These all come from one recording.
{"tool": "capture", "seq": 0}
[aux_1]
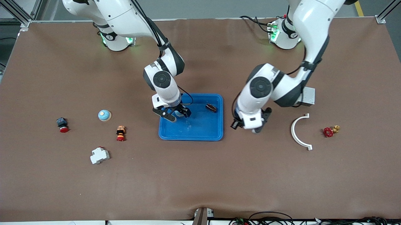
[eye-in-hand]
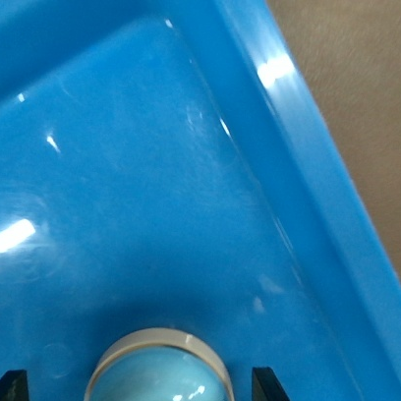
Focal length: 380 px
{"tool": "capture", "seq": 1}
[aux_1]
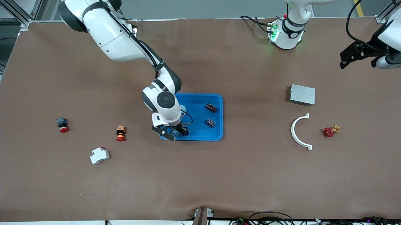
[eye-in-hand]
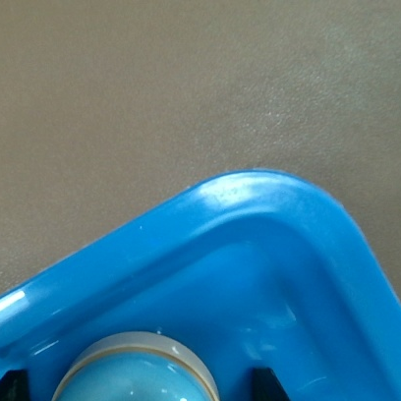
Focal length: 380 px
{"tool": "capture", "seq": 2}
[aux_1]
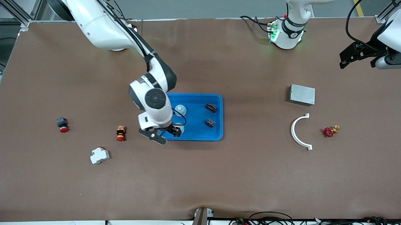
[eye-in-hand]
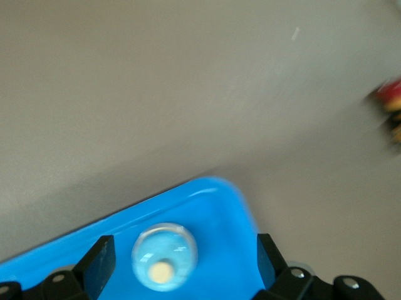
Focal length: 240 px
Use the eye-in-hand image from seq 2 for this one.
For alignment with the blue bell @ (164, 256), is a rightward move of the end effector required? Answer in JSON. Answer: {"value": false}
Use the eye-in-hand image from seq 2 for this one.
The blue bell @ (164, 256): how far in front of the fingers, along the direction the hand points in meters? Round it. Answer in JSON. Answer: {"value_m": 0.06}
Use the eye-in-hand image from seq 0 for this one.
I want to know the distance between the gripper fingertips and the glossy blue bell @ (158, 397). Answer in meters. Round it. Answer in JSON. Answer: {"value_m": 0.03}
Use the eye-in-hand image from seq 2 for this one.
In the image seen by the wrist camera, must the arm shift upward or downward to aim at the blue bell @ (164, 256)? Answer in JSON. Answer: {"value": "down"}
